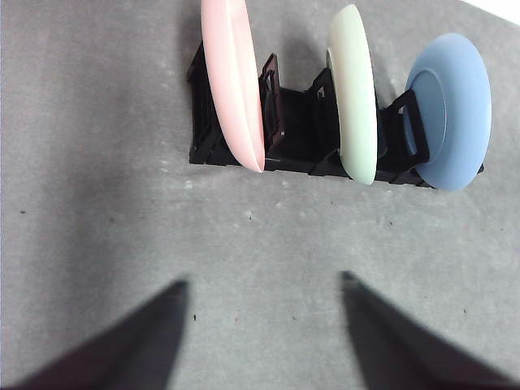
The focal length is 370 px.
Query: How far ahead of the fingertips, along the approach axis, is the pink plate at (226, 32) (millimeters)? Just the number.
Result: 193
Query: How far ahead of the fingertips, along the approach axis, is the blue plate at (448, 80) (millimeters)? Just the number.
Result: 321
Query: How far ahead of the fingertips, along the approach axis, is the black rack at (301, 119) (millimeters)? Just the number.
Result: 385
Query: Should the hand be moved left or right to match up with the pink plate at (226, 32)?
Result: left
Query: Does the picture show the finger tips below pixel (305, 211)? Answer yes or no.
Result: yes
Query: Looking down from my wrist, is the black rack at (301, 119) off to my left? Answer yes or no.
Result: no
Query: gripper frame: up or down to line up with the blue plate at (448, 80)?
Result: up
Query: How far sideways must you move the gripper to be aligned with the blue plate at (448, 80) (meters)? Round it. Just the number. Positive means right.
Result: +0.20
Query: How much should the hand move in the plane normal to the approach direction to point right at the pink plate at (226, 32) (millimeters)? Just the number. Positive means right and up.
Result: (-30, +88)
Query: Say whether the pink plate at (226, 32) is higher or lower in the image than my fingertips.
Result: higher
